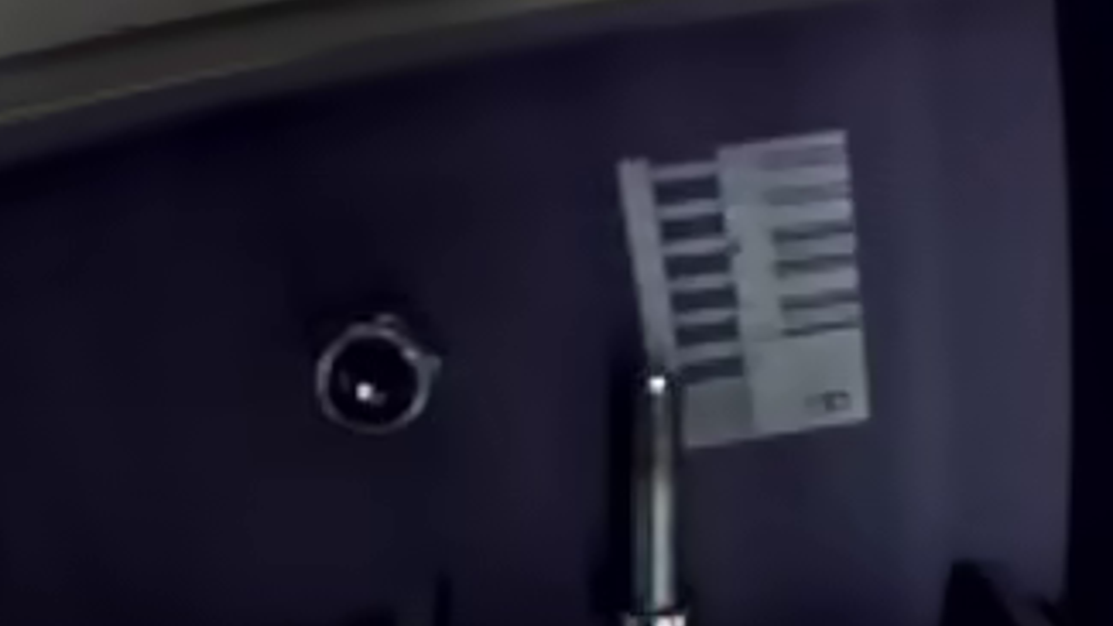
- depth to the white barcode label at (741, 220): 8 inches
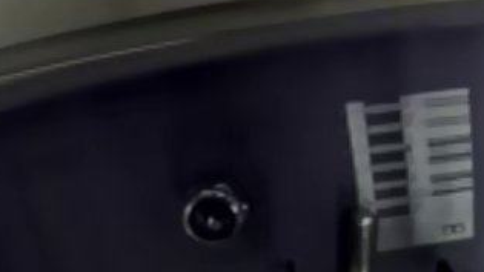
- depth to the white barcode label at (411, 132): 6 inches
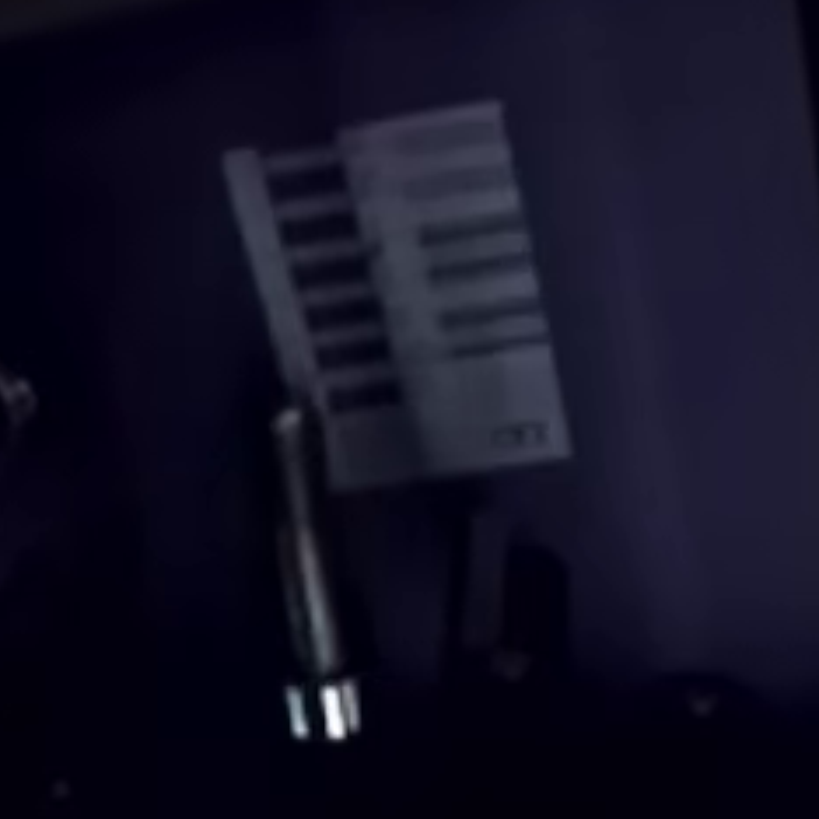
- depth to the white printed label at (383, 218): 6 inches
